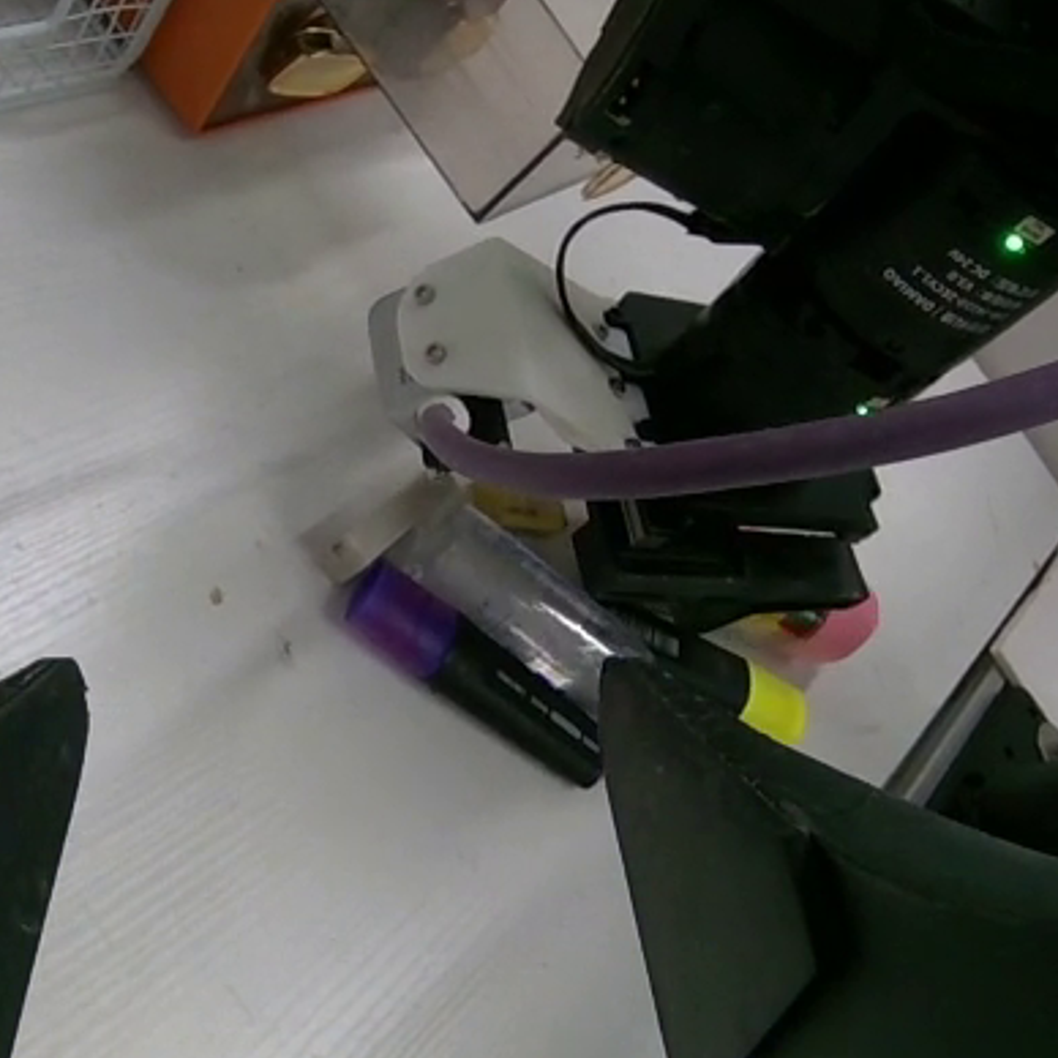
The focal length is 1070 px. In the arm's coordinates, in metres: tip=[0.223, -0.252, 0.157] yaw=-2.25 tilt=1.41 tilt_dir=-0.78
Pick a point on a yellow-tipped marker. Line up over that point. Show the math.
Yellow-tipped marker: pixel (773, 704)
Going straight down, the gripper lands at: (47, 881)
Offset right in the image ≈ 0.264 m
Offset up in the image ≈ 0.090 m
Image right, in the arm's axes = (cos(yaw), sin(yaw)) = (cos(-2.25), sin(-2.25)) = (-0.628, -0.778)
Image up, in the arm's axes = (-sin(yaw), cos(yaw)) = (0.778, -0.628)
Move = offset right * image right + offset up * image up = 0.264 * (-0.628, -0.778) + 0.090 * (0.778, -0.628) = (-0.096, -0.262) m
New position = tip + move = (0.223, -0.252) + (-0.096, -0.262) = (0.127, -0.514) m
Length of the move = sqrt((-0.096)^2 + (-0.262)^2) = 0.279 m
Lined up already (within 0.02 m)? 0.279 >= 0.02, so no
